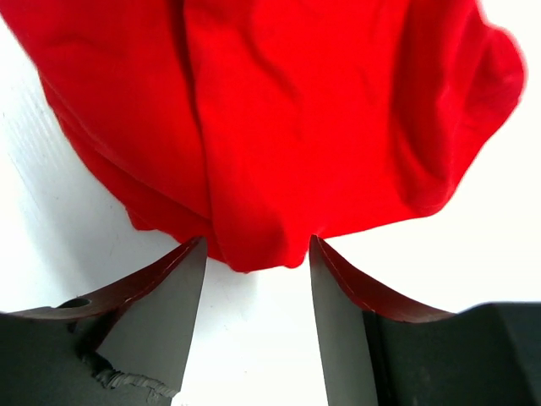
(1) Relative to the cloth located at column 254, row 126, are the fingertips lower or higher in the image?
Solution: The fingertips are lower in the image.
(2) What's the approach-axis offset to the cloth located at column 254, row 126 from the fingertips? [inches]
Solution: 2.1 inches along the approach axis.
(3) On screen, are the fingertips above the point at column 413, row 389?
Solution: Yep.
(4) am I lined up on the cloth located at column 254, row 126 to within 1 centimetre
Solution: Nope.
